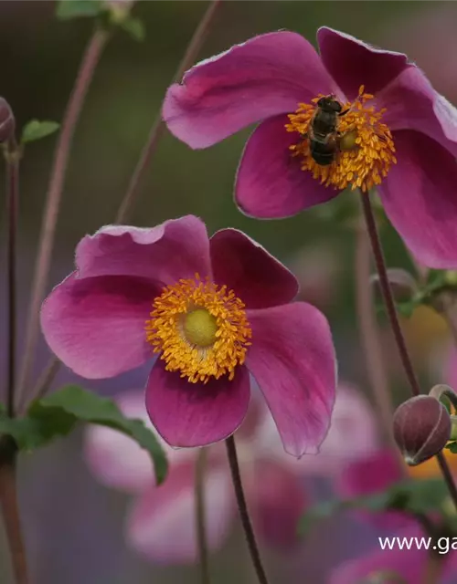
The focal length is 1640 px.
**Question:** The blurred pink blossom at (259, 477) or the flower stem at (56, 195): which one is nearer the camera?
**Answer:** flower stem

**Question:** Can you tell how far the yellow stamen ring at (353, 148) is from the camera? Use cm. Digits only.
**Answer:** 32.3

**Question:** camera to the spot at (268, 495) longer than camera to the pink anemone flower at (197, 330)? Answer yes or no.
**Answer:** Yes.

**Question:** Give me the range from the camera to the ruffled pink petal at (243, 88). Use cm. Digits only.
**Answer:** 32.0

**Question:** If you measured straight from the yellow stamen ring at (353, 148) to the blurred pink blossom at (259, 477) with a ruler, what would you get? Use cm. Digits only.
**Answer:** 17.0

